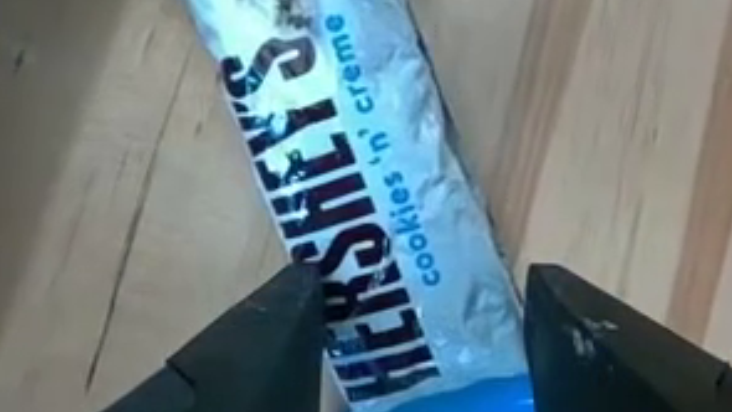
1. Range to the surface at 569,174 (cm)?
13.5 centimeters.
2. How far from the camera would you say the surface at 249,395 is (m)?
0.068 meters.
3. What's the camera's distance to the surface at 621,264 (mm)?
139 millimeters.
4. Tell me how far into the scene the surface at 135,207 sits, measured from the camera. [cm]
10.8 centimeters.
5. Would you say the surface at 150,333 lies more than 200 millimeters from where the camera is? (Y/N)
N.
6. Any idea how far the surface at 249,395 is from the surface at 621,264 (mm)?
89 millimeters.
